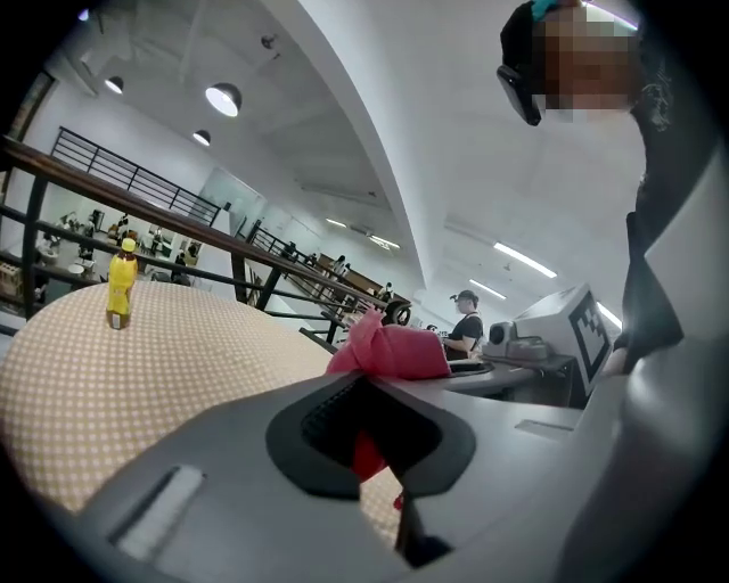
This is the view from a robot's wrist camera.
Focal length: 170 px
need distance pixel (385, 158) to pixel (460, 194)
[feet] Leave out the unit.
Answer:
9.2
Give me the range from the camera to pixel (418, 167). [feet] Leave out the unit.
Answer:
6.7
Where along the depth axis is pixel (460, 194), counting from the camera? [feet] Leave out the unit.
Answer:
10.6
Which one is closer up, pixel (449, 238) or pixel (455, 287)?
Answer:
pixel (449, 238)
